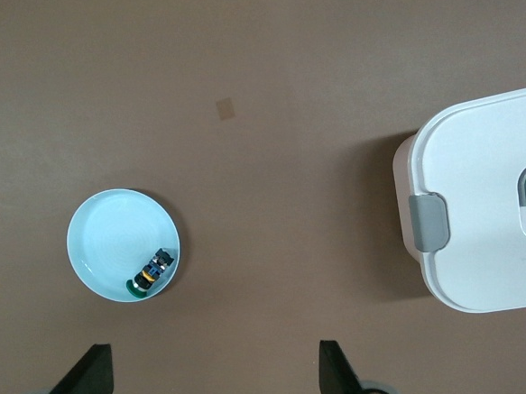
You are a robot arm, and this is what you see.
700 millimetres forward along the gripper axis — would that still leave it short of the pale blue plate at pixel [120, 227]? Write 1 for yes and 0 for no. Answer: 0
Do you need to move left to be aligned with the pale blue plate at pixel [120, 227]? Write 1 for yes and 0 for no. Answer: 1
